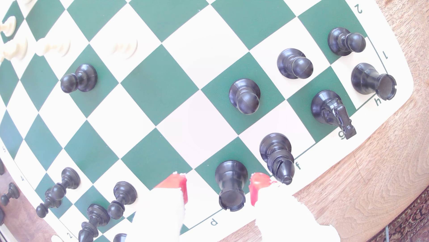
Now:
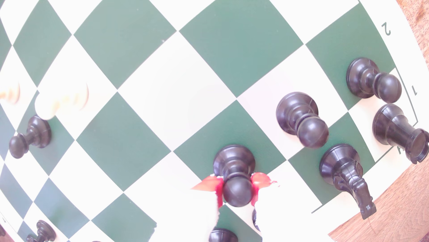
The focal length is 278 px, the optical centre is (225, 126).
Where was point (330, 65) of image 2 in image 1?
[315, 31]
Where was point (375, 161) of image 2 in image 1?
[356, 109]
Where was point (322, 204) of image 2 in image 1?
[316, 142]
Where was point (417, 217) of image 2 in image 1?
[403, 174]
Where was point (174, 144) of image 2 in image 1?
[202, 84]
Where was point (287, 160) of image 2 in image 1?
[285, 99]
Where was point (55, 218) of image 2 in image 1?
[84, 162]
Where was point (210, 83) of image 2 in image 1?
[231, 39]
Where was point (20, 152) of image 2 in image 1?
[71, 87]
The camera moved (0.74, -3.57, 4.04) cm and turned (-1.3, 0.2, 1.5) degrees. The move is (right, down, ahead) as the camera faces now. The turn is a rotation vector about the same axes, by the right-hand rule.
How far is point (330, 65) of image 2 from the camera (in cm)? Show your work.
Same point in image 1: (315, 31)
Lens distortion: too large to triangulate
Depth by eye ≈ 10.7 cm
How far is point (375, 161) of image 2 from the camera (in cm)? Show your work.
Same point in image 1: (356, 109)
Lens distortion: too large to triangulate
Depth by eye ≈ 12.3 cm
